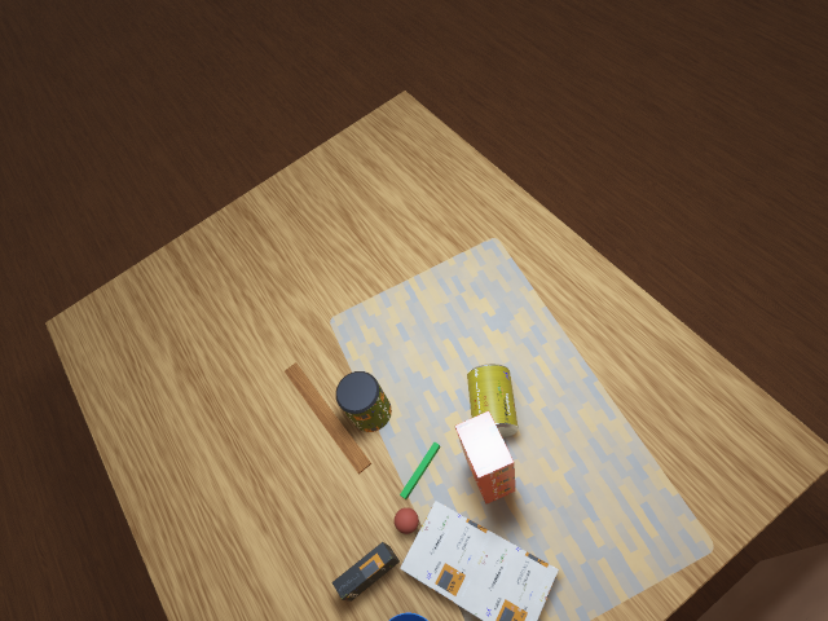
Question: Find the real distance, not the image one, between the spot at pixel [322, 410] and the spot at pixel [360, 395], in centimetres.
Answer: 14.3 cm

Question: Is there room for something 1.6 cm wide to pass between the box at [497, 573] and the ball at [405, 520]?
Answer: no

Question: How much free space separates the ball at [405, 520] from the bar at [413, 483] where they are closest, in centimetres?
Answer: 1.6 cm

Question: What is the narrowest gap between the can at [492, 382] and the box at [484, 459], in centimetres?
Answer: 1.2 cm

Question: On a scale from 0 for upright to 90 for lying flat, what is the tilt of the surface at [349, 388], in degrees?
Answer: 90 deg

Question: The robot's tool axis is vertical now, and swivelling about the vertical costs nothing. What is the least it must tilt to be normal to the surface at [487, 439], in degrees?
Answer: 0 deg

